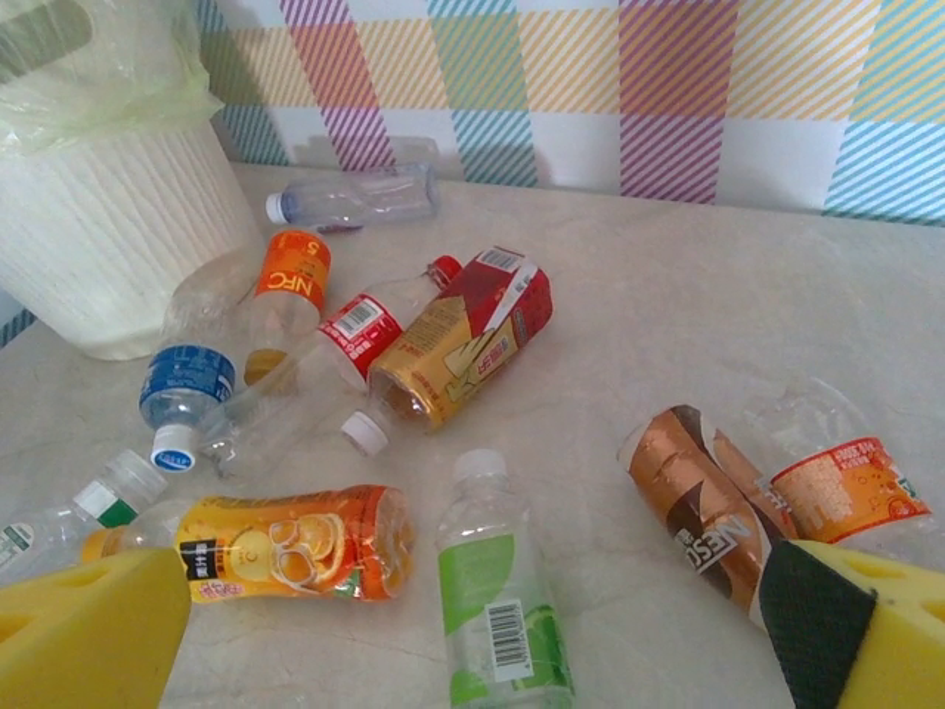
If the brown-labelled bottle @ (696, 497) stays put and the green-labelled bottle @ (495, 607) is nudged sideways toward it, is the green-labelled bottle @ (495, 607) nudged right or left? Right.
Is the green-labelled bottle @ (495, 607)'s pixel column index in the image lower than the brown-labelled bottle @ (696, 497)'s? Yes.
